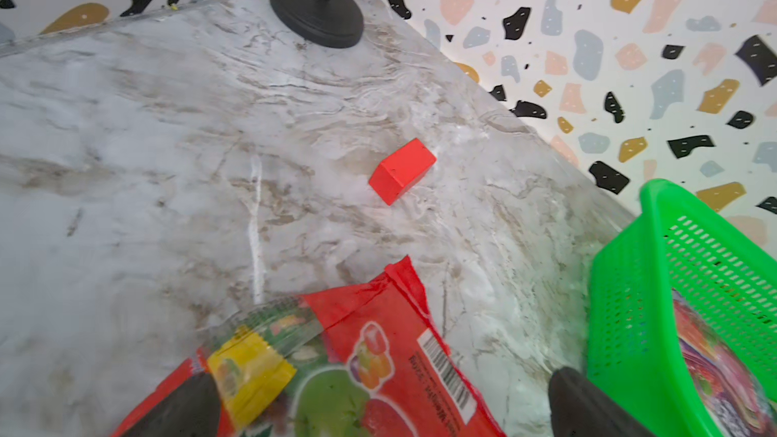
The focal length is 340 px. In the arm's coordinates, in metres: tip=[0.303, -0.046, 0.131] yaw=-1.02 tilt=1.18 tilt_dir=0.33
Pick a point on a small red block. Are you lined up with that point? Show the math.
Small red block: pixel (400, 171)
Spot straight below the gripper: (307, 418)
Gap right in the picture ≈ 0.063 m
Gap up in the picture ≈ 0.168 m
Picture right, in the arm's axes = (cos(yaw), sin(yaw)) = (cos(-1.02), sin(-1.02)) = (0.523, -0.852)
Picture up, in the arm's axes = (-sin(yaw), cos(yaw)) = (0.852, 0.523)
Move = gap right × picture right + gap up × picture up = 0.063 × (0.523, -0.852) + 0.168 × (0.852, 0.523) = (0.176, 0.034) m
New position = tip + move = (0.303, -0.046) + (0.176, 0.034) = (0.479, -0.012) m
Distance to move = √(0.176² + 0.034²) = 0.179 m
Lined up (within 0.02 m)? 0.179 ≥ 0.02, so no
